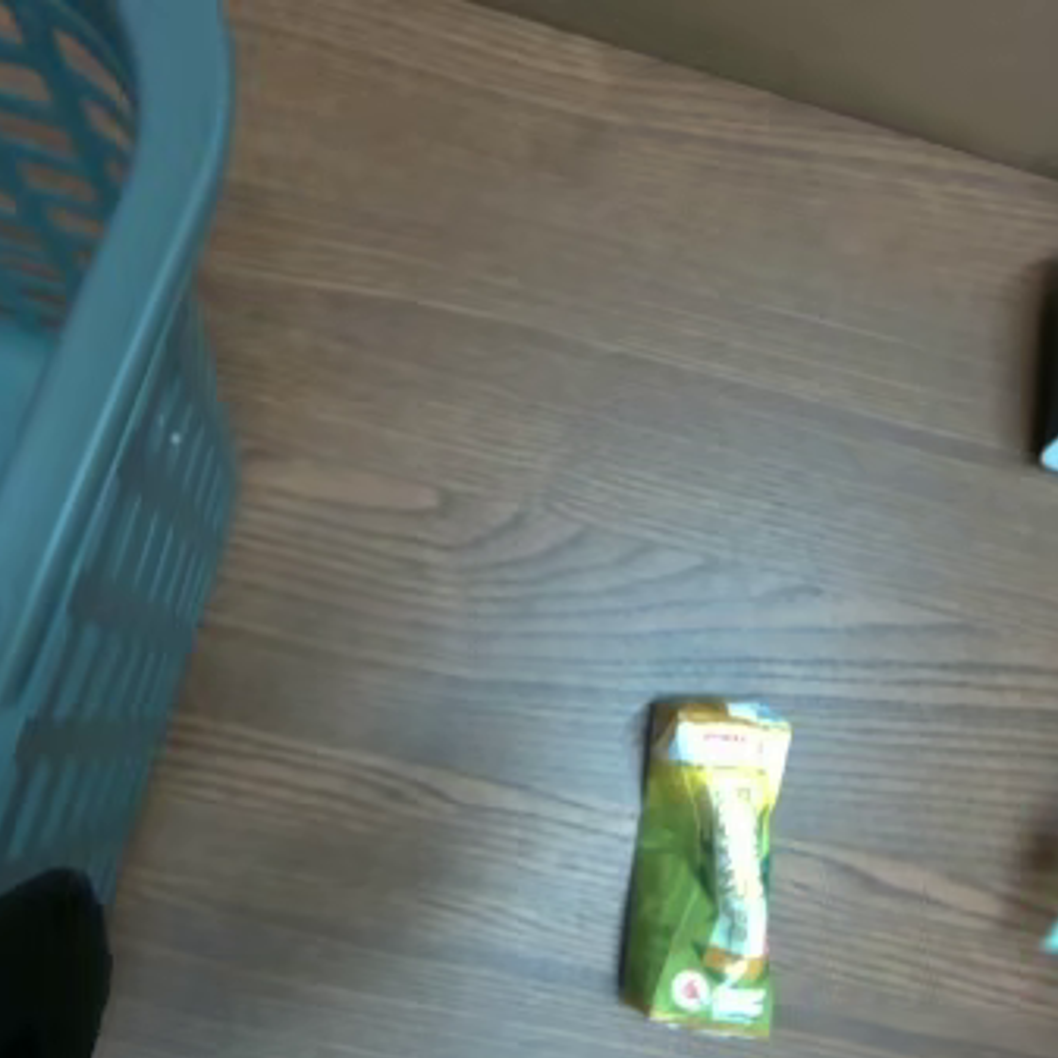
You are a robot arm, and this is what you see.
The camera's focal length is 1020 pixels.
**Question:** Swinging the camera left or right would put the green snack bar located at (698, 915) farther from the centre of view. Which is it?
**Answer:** left

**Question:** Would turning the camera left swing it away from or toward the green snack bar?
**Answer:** away from

